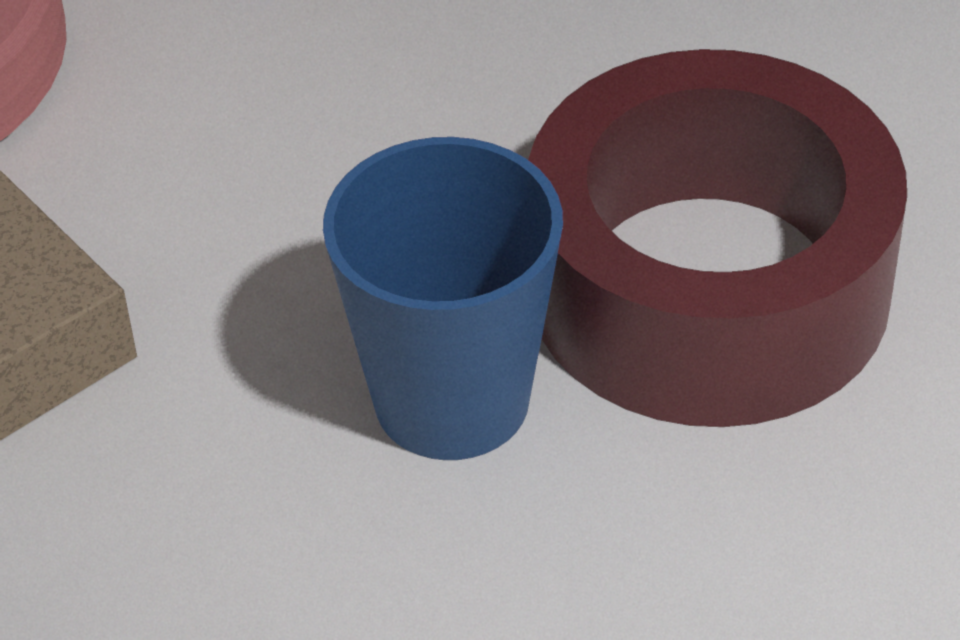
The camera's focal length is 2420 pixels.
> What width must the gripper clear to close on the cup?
about 6.0 centimetres
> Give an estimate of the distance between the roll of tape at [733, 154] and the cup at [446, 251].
about 10.6 centimetres
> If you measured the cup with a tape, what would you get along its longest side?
about 9.2 centimetres
